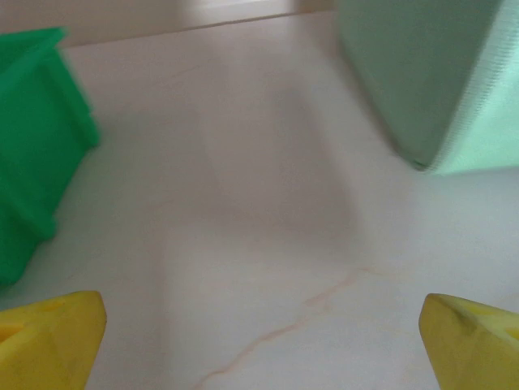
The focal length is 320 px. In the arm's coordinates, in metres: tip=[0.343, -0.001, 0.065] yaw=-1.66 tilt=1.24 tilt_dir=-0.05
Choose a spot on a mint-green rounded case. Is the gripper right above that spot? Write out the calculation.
Mint-green rounded case: pixel (422, 72)
Where the gripper would land: (275, 365)
Offset right in the image ≈ 0.086 m
Offset up in the image ≈ 0.125 m
Image right, in the arm's axes = (cos(yaw), sin(yaw)) = (cos(-1.66), sin(-1.66)) = (-0.089, -0.996)
Image up, in the arm's axes = (-sin(yaw), cos(yaw)) = (0.996, -0.089)
Move = offset right · image right + offset up · image up = 0.086 · (-0.089, -0.996) + 0.125 · (0.996, -0.089) = (0.117, -0.097) m
New position = tip + move = (0.343, -0.001) + (0.117, -0.097) = (0.460, -0.098) m
Length of the move = √(0.117² + (-0.097)²) = 0.152 m
Lined up (within 0.02 m)? 0.152 ≥ 0.02, so no
